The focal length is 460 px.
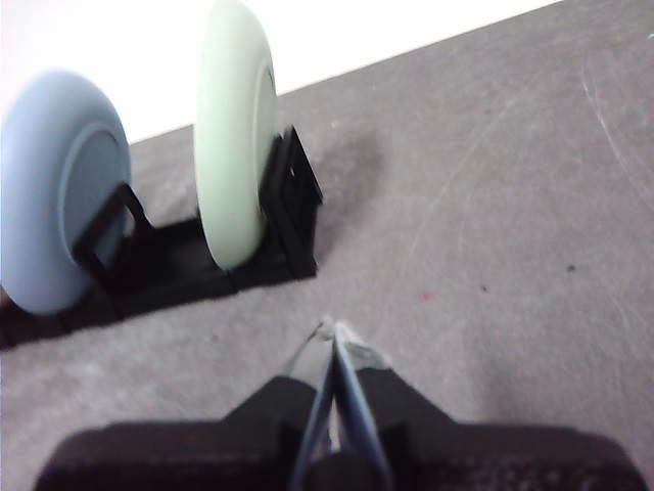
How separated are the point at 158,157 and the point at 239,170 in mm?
469

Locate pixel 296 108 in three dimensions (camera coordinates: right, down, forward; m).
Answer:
(-0.056, -0.197, 0.670)

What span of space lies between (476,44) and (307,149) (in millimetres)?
286

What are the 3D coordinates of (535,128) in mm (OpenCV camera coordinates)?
(182, -105, 419)

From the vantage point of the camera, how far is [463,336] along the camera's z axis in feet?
0.896

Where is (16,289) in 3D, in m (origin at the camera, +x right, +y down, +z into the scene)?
(-0.228, 0.033, 0.331)

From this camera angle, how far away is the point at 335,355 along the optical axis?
10.9cm

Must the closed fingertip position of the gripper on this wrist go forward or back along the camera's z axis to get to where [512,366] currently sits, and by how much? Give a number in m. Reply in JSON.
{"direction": "forward", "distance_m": 0.114}

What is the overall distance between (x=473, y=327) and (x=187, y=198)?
39.9 centimetres

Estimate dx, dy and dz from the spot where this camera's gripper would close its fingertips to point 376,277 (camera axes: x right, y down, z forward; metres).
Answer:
(0.031, -0.001, 0.204)

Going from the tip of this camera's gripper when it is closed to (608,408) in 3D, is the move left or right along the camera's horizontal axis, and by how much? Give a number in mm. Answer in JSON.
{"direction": "right", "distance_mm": 127}

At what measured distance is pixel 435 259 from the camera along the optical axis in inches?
13.05

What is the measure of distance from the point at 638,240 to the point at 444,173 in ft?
0.553

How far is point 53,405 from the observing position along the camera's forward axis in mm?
346

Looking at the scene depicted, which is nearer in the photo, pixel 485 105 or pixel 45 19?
pixel 485 105

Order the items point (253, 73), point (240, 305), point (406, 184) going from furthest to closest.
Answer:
point (406, 184), point (240, 305), point (253, 73)

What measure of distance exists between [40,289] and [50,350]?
0.087 meters

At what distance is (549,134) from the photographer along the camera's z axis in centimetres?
40.4

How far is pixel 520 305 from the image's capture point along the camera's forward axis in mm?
276

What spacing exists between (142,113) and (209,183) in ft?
1.981

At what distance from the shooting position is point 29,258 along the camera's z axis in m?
0.323

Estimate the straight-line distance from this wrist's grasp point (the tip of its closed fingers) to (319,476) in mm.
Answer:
61

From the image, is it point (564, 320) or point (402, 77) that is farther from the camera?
point (402, 77)

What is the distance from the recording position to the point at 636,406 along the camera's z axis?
0.695 feet

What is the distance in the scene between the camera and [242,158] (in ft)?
0.954

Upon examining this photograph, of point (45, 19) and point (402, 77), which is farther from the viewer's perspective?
point (45, 19)

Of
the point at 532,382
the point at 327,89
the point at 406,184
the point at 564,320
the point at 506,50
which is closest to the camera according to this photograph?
the point at 532,382
